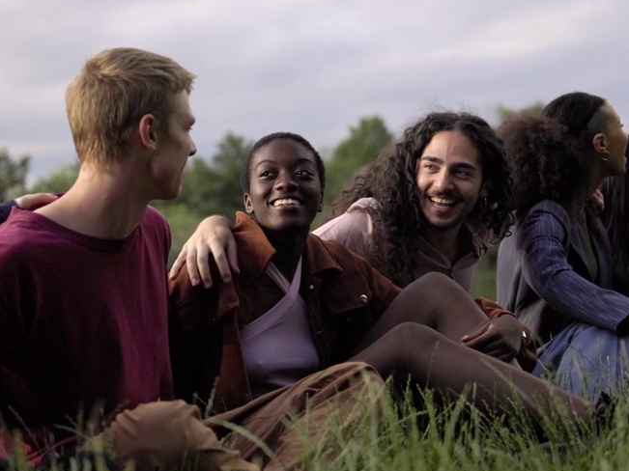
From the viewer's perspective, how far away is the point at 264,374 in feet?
14.7

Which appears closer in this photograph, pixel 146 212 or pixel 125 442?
pixel 125 442

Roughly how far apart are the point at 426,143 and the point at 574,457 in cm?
244

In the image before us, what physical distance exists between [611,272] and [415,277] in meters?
1.22

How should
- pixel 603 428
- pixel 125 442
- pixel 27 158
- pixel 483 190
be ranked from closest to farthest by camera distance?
pixel 125 442 → pixel 603 428 → pixel 483 190 → pixel 27 158

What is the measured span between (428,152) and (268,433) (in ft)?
6.82

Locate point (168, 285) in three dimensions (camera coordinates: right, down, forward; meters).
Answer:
(-0.51, 0.17, 4.42)

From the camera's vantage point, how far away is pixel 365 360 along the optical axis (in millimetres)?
4088

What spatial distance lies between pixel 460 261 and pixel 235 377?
1624mm

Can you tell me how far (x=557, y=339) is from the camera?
5558 mm

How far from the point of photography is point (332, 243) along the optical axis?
4820mm

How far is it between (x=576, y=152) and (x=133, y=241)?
263cm

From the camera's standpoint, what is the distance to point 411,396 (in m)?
4.12

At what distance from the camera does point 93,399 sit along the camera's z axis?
3.76m

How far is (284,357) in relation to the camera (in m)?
4.51

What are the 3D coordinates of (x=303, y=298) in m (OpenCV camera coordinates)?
(-0.04, 0.23, 4.62)

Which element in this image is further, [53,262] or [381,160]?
[381,160]

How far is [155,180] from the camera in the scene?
154 inches

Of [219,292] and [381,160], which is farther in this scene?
[381,160]

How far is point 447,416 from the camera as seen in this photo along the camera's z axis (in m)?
4.04

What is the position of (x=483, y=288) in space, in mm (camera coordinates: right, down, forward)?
(5611, 1747, 41760)

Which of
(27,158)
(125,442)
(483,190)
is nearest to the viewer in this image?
(125,442)

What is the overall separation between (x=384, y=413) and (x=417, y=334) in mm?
530
